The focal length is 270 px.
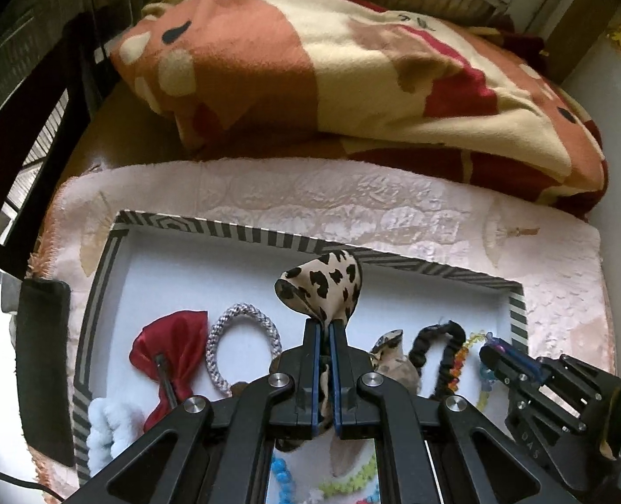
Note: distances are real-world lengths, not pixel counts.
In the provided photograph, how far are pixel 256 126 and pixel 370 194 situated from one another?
10.1 centimetres

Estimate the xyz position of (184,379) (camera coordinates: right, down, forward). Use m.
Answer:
(-0.078, 0.077, 0.140)

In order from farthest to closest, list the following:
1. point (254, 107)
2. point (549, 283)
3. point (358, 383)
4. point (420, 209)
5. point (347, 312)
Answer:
point (549, 283), point (420, 209), point (254, 107), point (347, 312), point (358, 383)

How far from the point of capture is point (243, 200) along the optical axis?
0.190 m

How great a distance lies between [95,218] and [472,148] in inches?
13.11

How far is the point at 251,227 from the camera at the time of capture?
16.1 centimetres

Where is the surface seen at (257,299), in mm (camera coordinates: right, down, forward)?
(-35, 31, 177)

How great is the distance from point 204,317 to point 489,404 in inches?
9.37

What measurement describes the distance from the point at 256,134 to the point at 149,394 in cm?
20.4

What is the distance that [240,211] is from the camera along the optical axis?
0.191 metres

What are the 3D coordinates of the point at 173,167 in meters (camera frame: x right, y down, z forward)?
(-0.109, -0.068, 0.188)

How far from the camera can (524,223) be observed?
23.8 centimetres

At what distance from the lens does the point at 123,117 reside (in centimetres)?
24.1

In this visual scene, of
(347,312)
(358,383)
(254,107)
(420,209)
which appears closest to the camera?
(358,383)

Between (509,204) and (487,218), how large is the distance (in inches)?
1.80

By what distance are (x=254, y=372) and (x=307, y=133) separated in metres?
0.177

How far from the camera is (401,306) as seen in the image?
189 millimetres

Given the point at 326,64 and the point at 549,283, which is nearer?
the point at 326,64

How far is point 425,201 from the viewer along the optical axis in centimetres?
21.1

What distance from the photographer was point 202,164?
0.191m

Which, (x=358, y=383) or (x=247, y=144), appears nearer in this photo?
(x=358, y=383)

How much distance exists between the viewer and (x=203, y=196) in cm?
18.7

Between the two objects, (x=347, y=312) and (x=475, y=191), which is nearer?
(x=347, y=312)
